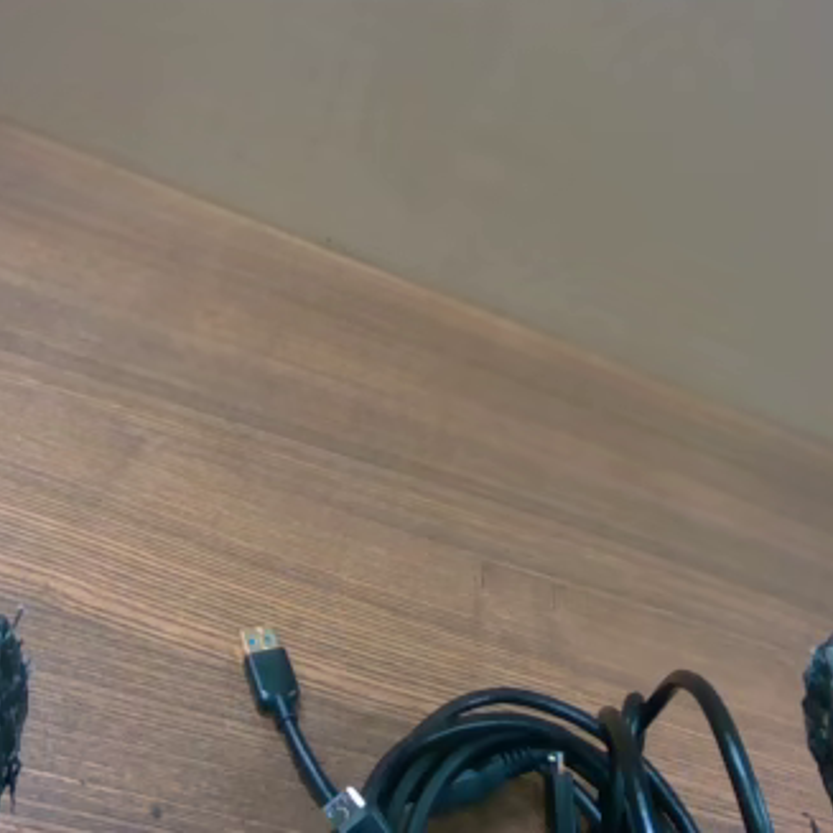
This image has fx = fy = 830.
The sideways and vertical offset from the gripper's axis to the coil at column 569, row 757 is 4.6 centimetres to the right and 15.8 centimetres down.
The gripper's remaining advance to be level with the USB plug at column 268, row 668 is 14.0 centimetres.
To center on the USB plug at column 268, row 668, the arm must translate left.
Looking through the camera, the coil at column 569, row 757 is about 26.9 centimetres away.
